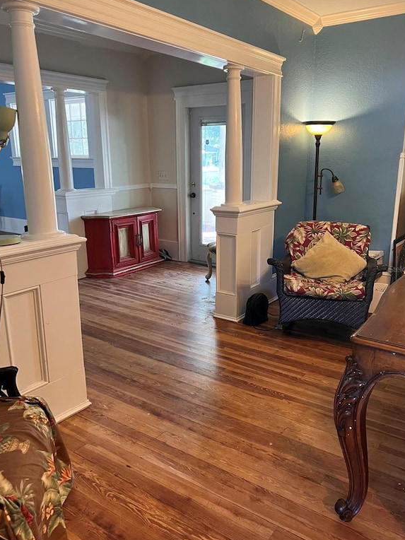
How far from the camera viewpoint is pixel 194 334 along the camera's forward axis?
377 cm

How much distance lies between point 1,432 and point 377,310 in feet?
5.25

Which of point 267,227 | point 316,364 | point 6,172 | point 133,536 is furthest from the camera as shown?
point 6,172

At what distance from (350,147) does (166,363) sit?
300cm

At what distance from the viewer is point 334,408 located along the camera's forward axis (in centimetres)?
178

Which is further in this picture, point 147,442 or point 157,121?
point 157,121

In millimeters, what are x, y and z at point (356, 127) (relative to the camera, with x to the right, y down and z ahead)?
(1571, -1453, 4573)

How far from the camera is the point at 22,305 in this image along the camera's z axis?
90.4 inches

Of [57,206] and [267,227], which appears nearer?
[267,227]

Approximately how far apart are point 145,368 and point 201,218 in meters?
3.18

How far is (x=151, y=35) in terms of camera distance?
2808 millimetres

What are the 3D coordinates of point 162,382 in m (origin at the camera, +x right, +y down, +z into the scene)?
(-0.27, 0.75, 3.00)

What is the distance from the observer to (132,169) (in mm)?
6020

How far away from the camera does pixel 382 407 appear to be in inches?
106

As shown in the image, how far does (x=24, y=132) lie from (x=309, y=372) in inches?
91.9

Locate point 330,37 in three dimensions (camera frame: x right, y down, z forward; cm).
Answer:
(130, -236, 454)

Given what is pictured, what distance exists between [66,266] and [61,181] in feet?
10.4

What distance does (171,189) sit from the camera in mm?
6095

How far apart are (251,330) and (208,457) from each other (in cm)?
172

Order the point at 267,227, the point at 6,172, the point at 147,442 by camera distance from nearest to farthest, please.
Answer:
the point at 147,442, the point at 267,227, the point at 6,172

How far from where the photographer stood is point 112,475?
2.13m

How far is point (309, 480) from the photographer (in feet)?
6.88

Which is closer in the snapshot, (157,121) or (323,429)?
(323,429)
